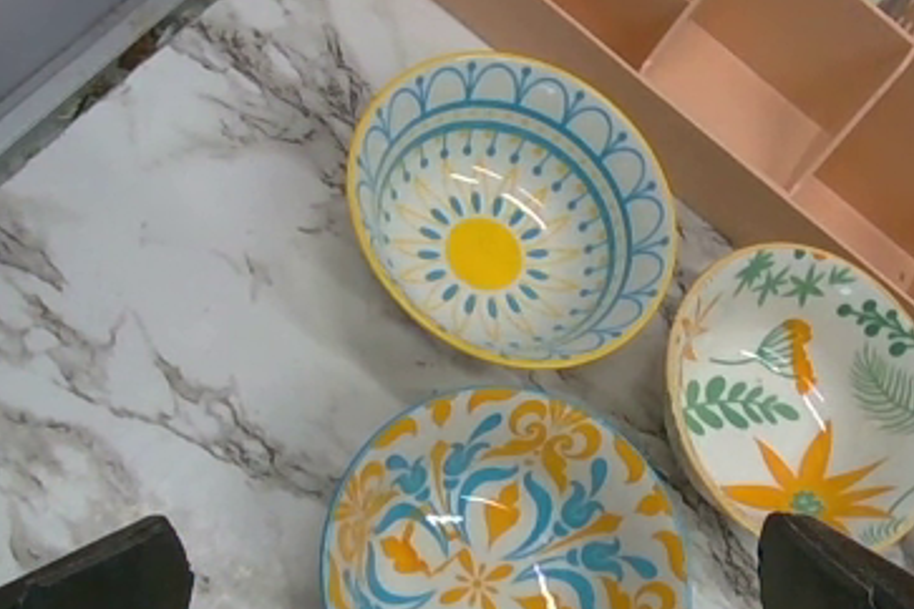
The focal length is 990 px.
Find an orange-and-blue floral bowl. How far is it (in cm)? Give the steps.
Pixel: (502, 544)
Edge pixels: (323, 581), (686, 581)
Size in the image = 686 - 323 = 363 px
Actual size ≈ 11.9 cm
Depth = focal length · actual size / size in the image = 990 · 11.9 / 363 = 32.5 cm
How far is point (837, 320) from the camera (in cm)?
40.2
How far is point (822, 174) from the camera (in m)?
0.462
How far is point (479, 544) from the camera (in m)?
0.354
